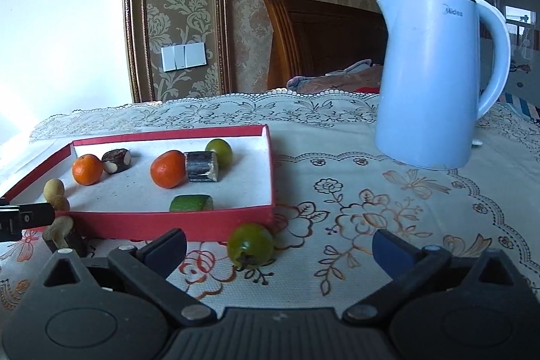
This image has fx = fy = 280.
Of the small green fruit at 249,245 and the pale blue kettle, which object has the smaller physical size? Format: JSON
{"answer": "small green fruit"}

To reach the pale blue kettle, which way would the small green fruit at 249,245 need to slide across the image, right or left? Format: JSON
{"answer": "right"}

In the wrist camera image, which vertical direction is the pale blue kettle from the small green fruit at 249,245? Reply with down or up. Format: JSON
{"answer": "up"}

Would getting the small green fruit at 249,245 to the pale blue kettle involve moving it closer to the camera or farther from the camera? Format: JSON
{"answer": "farther"}

